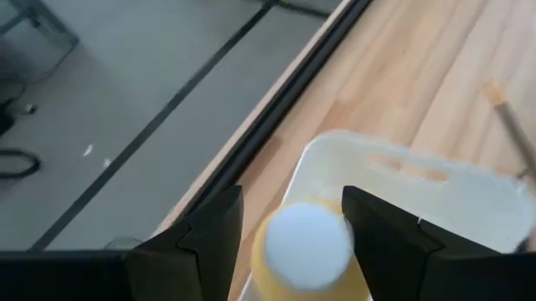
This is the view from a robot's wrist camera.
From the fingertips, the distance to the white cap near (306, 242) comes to 2.5cm.
